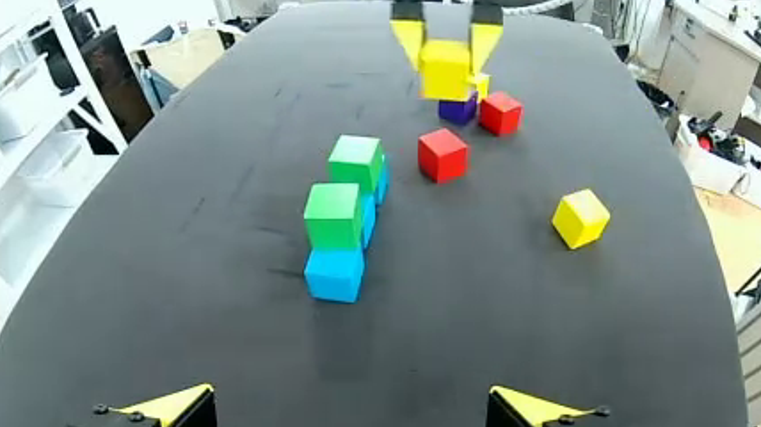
If a robot asked for the item further right, in the camera's view, chose wrongly, which did it take, the purple cube at pixel column 457, row 112 or the blue cube at pixel column 335, row 273? -> the blue cube
In a camera frame with z pointing forward, is the z-offset from the purple cube at pixel column 457, row 112 to the blue cube at pixel column 335, row 273 negative or positive? -> negative
In a depth visualization where nearer surfaces are drawn brighter, which would appear brighter, the green cube at pixel column 335, row 212 or the purple cube at pixel column 457, row 112? -> the green cube
Which side edge of the image is the yellow cube at pixel column 578, row 219 not close to, right or left? -> left
If the robot clears objects from right to left in the image, which does it pick first, the green cube at pixel column 335, row 212 or the yellow cube at pixel column 578, row 219? -> the yellow cube
If you rotated the image a full 360 degrees, which side of the purple cube at pixel column 457, row 112 would the blue cube at pixel column 335, row 273 be on, left or right? -> left
